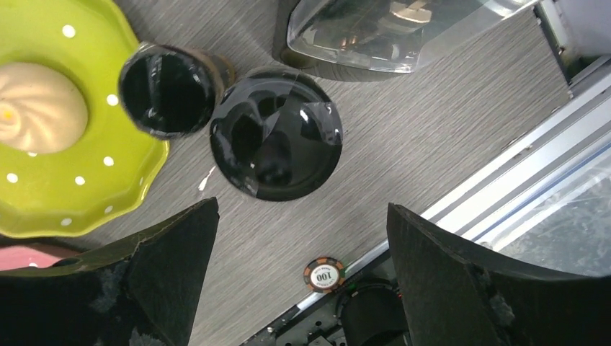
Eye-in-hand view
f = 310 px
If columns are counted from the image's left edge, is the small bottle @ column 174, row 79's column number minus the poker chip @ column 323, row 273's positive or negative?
negative
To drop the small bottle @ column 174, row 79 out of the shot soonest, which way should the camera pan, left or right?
right
